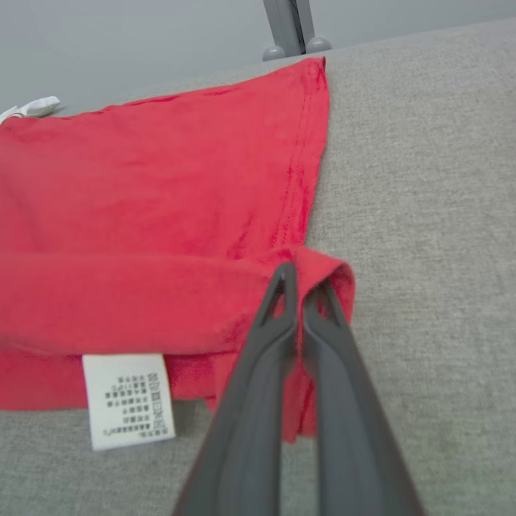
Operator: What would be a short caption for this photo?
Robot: Gripper pinching folded red fabric
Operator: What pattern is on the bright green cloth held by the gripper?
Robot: The cloth is red, not green, and it's plain
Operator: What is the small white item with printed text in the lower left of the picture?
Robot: A fabric tag
Operator: Is the white care label at (128, 398) more than 0.01 m in width? Answer in JSON.
Robot: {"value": true}
Operator: the depth at the garment at (62, 216) in m? Round it. Answer in JSON.
Robot: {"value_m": 0.20}
